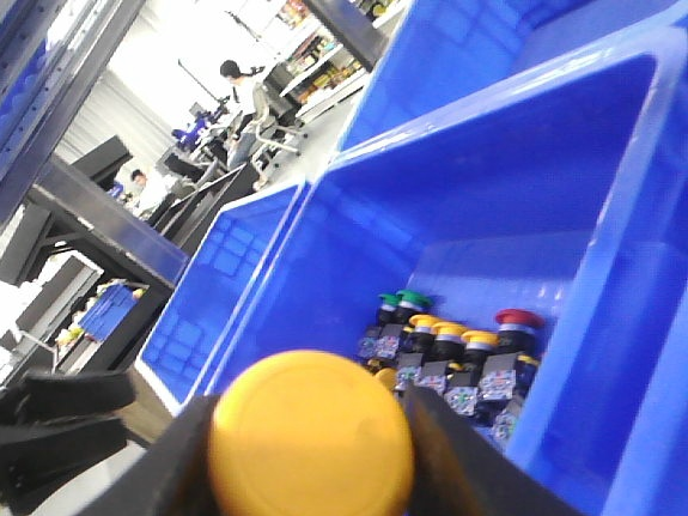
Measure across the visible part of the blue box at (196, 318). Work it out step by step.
True size ≈ 31.8 cm
Opposite edges: (157, 390), (267, 193)
Apparent size = sqrt((267 - 157)^2 + (390 - 193)^2) = 226 px
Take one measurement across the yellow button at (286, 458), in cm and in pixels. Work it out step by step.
True size ≈ 3.5 cm
Opposite edges: (209, 458), (412, 458)
Apparent size = 412 - 209 = 203 px
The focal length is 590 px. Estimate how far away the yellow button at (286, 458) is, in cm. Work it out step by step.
Depth = focal length * true size / apparent size = 590 * 3.5 / 203 = 10.2 cm
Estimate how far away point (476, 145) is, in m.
0.46
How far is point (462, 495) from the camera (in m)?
0.08
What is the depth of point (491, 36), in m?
0.75
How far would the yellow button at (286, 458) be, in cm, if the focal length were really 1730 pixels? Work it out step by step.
Depth = focal length * true size / apparent size = 1730 * 3.5 / 203 = 29.8 cm
